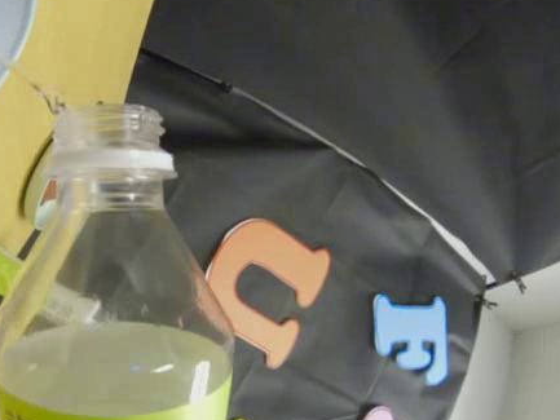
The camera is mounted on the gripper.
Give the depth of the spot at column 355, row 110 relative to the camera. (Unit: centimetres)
approximately 105.9 centimetres
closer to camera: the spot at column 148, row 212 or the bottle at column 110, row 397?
the bottle at column 110, row 397
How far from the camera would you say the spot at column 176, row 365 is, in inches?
approximately 3.2 inches
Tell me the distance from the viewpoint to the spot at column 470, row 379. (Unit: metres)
approximately 1.367 metres
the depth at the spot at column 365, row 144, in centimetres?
approximately 113.8 centimetres
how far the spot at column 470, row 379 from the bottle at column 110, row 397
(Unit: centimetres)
approximately 165.7 centimetres
